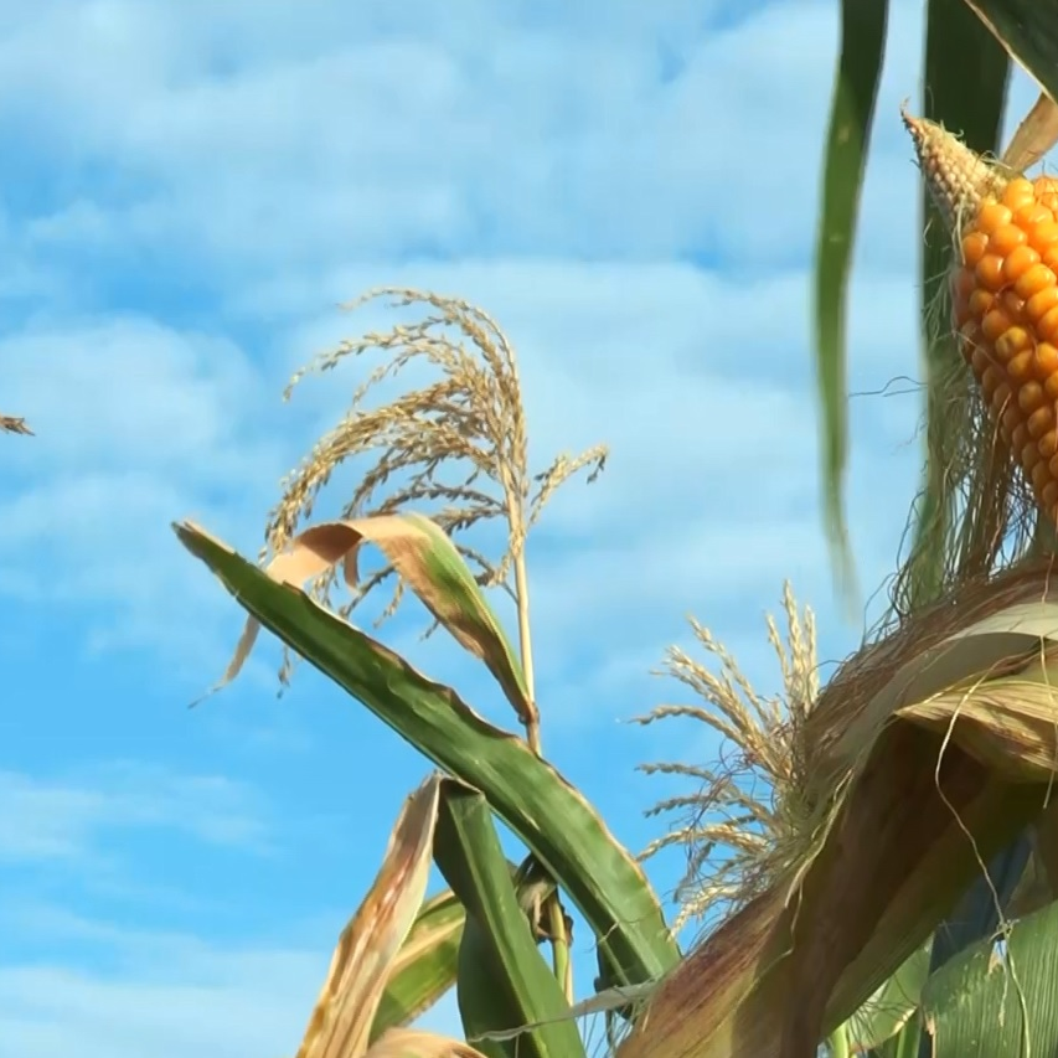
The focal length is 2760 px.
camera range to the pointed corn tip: 27 in
